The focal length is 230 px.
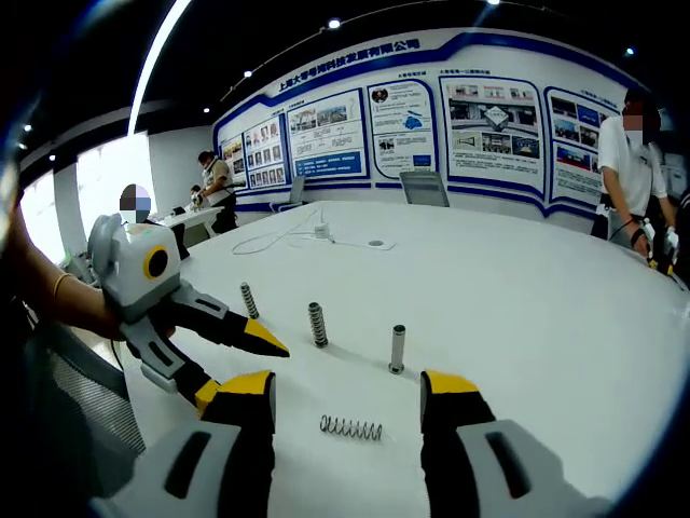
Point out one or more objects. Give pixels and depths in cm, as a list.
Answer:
- bare metal pin [398, 348]: 20.0 cm
- loose spring [350, 428]: 15.8 cm
- white power strip [325, 231]: 62.8 cm

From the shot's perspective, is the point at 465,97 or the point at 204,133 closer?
the point at 465,97

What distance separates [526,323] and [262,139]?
376.3cm

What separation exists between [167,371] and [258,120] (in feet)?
12.636

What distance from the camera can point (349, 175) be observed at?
247.3 cm

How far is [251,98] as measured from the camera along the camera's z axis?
2706 mm

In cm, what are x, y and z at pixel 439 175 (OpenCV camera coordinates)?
(71.7, -72.9, 160.2)

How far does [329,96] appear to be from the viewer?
2.111 metres

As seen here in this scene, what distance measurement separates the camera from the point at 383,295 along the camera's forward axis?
14.00 inches

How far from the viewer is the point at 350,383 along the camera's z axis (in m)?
0.208

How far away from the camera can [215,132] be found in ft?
11.722

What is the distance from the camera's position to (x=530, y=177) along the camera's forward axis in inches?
55.72

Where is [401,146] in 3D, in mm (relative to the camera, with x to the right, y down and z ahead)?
(523, -1206, 1998)

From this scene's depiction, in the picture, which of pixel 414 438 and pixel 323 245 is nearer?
pixel 414 438

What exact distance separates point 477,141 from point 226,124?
13.842ft

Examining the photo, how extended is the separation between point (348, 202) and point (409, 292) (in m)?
0.982

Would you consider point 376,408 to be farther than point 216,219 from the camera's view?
No

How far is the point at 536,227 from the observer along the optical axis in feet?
2.181
